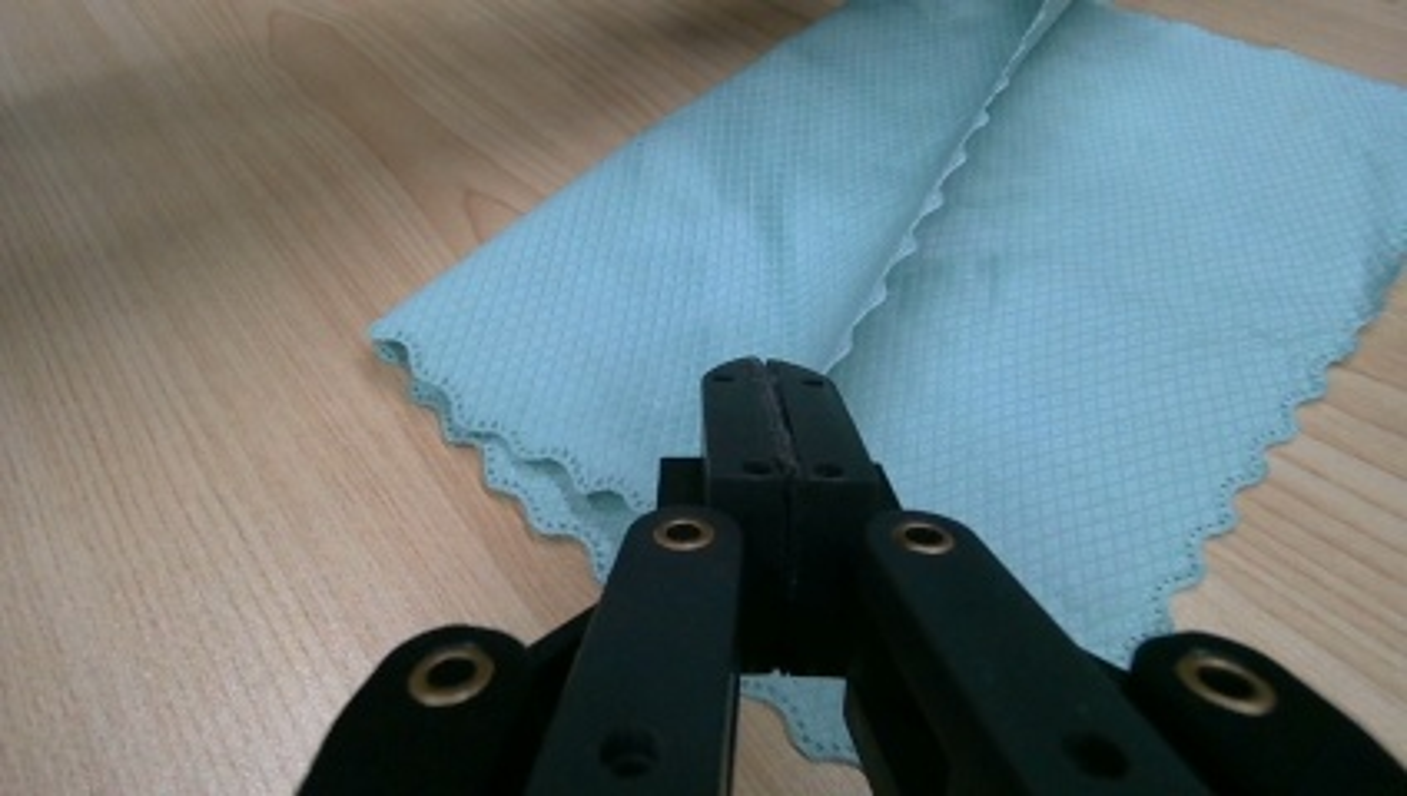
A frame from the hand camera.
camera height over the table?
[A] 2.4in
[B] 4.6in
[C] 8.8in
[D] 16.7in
[B]
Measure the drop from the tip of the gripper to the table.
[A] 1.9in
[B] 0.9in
[B]
